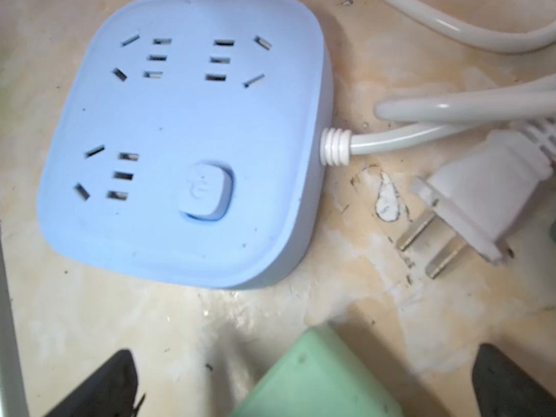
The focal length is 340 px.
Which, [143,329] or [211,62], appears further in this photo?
[143,329]

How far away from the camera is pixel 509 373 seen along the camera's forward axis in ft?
0.265

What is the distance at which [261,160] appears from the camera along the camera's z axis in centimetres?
10.4

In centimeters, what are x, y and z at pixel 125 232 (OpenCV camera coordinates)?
(-4.8, 0.6, 11.2)

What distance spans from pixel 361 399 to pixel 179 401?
0.231ft

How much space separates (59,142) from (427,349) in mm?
142

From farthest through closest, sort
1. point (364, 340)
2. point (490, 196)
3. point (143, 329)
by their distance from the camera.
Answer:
point (143, 329)
point (364, 340)
point (490, 196)

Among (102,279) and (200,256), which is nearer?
(200,256)

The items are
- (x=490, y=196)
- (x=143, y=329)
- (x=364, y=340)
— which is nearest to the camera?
(x=490, y=196)

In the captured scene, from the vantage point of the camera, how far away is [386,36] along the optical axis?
13.2cm

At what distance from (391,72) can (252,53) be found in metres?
0.056

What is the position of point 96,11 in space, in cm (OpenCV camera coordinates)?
(-9.7, -10.0, 18.2)

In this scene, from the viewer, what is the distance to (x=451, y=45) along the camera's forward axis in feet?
0.405

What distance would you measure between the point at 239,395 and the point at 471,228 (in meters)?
0.090

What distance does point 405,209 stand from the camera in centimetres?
11.8

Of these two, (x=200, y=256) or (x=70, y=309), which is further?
(x=70, y=309)

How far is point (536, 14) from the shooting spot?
117 mm

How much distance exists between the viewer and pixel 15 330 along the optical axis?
154 millimetres

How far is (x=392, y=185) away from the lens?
120mm

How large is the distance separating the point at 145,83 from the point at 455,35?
11.4 cm

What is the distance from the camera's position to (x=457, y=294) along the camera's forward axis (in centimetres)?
10.9

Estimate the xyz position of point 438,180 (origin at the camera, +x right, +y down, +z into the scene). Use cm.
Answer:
(4.6, -0.8, 9.5)

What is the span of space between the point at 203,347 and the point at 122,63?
0.335 ft
